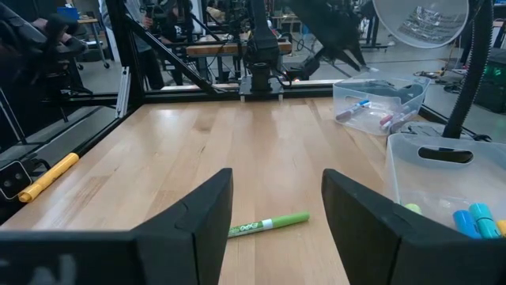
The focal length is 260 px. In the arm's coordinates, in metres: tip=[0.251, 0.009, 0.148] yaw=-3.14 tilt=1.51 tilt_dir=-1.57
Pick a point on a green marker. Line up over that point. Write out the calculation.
Green marker: pixel (267, 226)
Going straight down, the gripper lands: below the picture
Offset right in the picture ≈ 0.001 m
Offset up in the picture ≈ 0.142 m
Picture right, in the arm's axes = (cos(yaw), sin(yaw)) = (cos(-3.14), sin(-3.14)) = (-1.000, -0.002)
Picture up, in the arm's axes = (-sin(yaw), cos(yaw)) = (0.002, -1.000)
Move = offset right × picture right + offset up × picture up = 0.001 × (-1.000, -0.002) + 0.142 × (0.002, -1.000) = (-0.001, -0.142) m
Goal = tip + move = (0.251, 0.009) + (-0.001, -0.142) = (0.250, -0.133) m
Length of the move = √((-0.001)² + (-0.142)²) = 0.142 m
Lined up already (within 0.02 m)? 0.142 ≥ 0.02, so no
